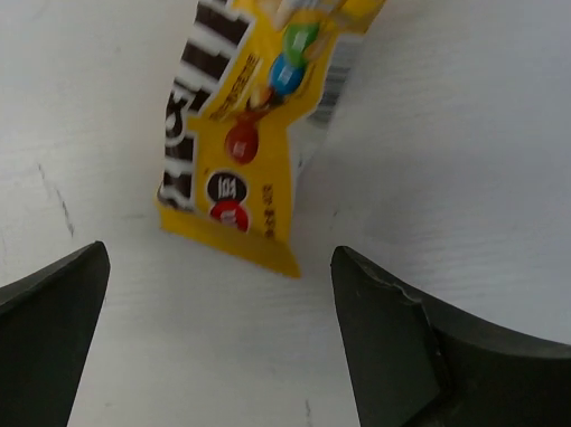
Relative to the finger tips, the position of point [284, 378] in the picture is lower.
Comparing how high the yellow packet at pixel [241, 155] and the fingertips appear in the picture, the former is higher.
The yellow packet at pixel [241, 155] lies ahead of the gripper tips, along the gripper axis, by 19 mm.
